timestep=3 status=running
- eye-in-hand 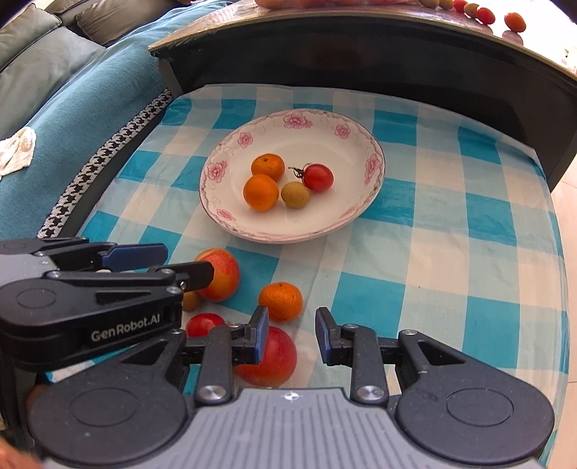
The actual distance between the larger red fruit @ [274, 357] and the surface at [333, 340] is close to three inches.
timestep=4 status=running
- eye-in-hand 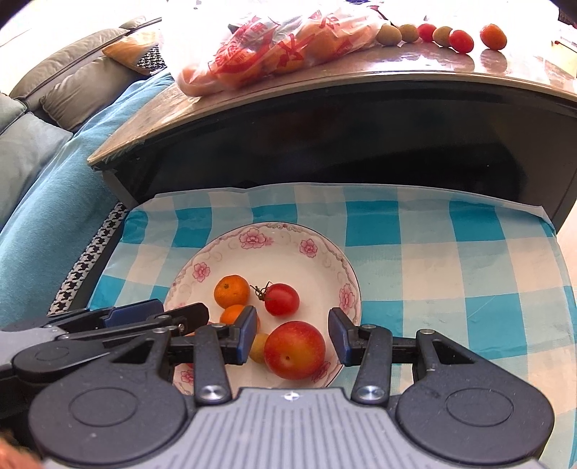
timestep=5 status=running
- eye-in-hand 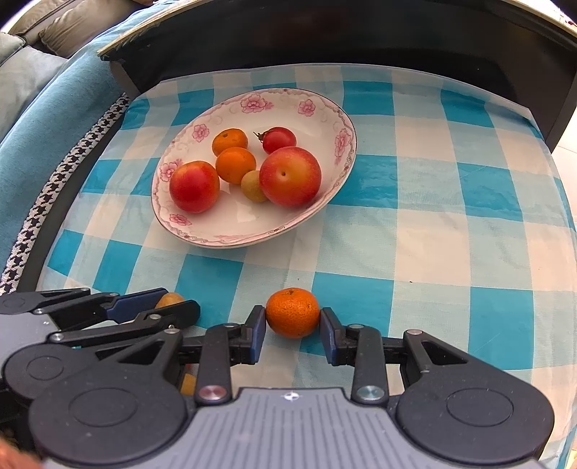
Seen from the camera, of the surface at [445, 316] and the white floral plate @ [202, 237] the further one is the white floral plate @ [202, 237].
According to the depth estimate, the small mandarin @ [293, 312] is five inches from the camera.
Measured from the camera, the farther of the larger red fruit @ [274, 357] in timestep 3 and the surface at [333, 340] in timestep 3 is the larger red fruit @ [274, 357] in timestep 3.
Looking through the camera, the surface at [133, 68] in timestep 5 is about eleven inches away.
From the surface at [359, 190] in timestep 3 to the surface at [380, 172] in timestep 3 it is one inch.
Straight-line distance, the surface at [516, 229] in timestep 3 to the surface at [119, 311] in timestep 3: thirteen inches.
